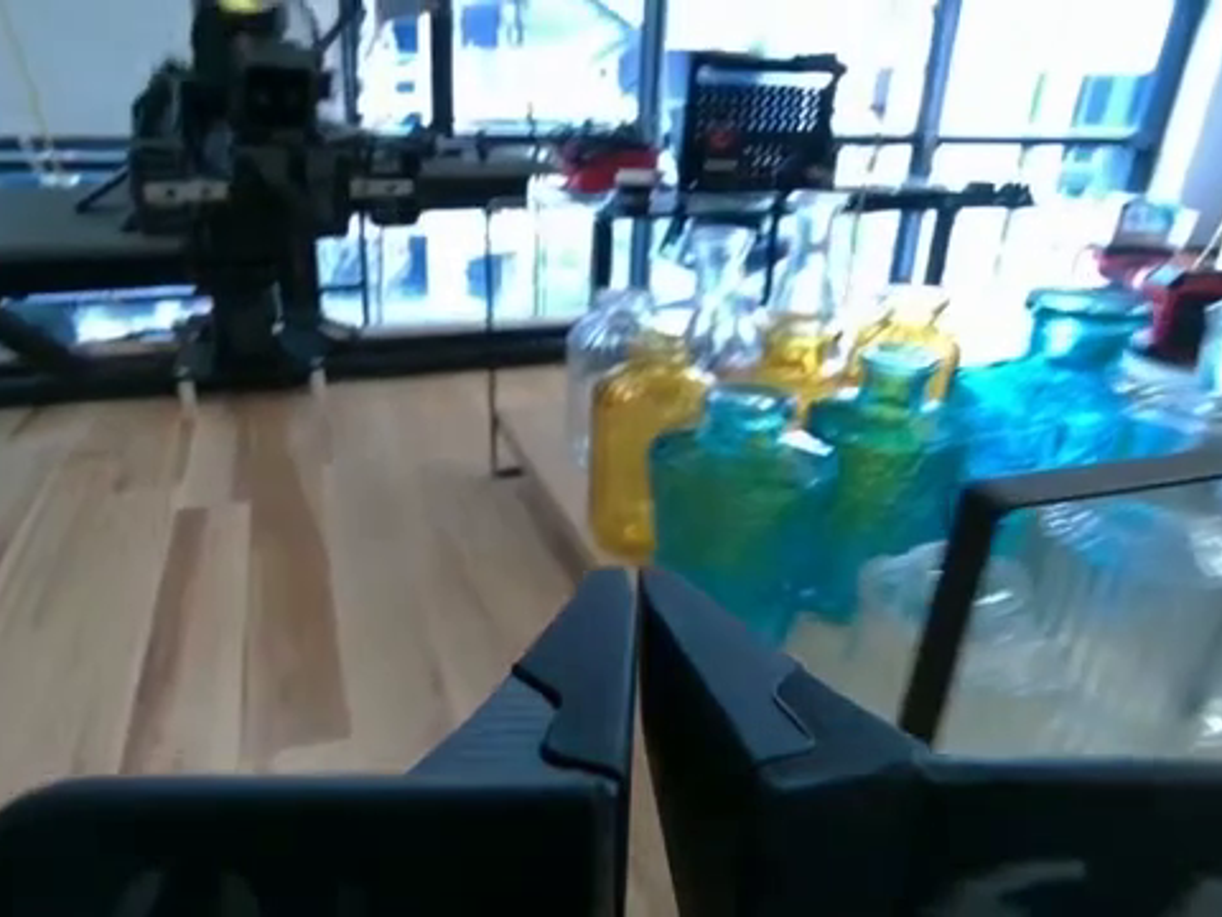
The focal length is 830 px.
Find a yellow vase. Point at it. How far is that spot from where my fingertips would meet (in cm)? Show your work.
Where the fingertips would meet: pixel (637, 601), depth ≈ 10.9 cm
Yellow vase: pixel (653, 390), depth ≈ 36.2 cm
Forward = object depth − fingertip depth = 36.2 − 10.9 = 25.3 cm
Right of the fingertips ≈ 3.1 cm
Down from the fingertips ≈ -4.9 cm
Total distance = √(forward² + right² + down²) = √(25.3² + 3.1² + (-4.9)²) = 26.0 cm
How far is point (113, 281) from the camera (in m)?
0.994
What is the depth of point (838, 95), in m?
2.430
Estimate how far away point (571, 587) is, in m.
0.448
